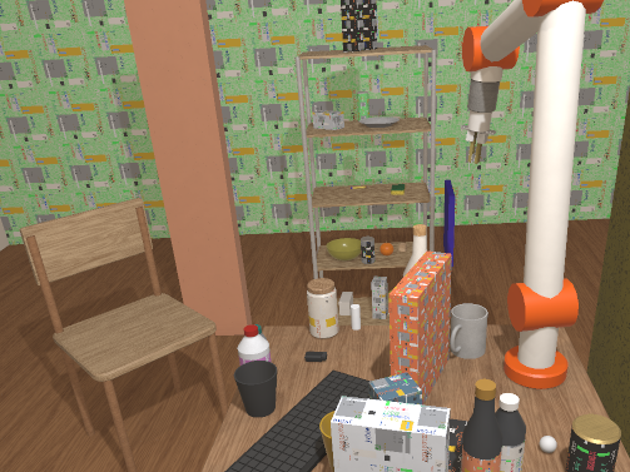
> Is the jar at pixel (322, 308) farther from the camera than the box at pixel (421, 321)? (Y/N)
Y
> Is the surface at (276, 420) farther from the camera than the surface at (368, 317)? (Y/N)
N
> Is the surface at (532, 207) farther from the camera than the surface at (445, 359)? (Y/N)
N
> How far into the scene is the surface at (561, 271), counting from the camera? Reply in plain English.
About 111.4 cm.
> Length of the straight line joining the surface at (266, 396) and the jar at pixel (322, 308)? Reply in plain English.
The distance is about 31.7 cm.
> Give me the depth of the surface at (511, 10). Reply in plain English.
About 115.5 cm.
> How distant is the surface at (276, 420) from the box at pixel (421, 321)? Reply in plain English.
Just about 35.9 cm.
